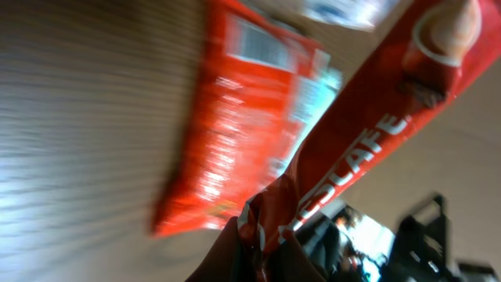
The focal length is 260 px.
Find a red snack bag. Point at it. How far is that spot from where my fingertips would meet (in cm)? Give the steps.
Where the fingertips would meet: pixel (249, 231), depth ≈ 9.5 cm
Red snack bag: pixel (254, 59), depth ≈ 13.5 cm
Ahead = object depth - fingertip depth = 13.5 - 9.5 = 4.0 cm
Right of the fingertips ≈ 0.2 cm
Down from the fingertips ≈ -7.7 cm
Distance = √(ahead² + right² + down²) = √(4.0² + 0.2² + (-7.7)²) = 8.7 cm
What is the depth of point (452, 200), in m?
0.814
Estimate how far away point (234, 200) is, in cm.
18.5
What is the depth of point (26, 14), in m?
0.082
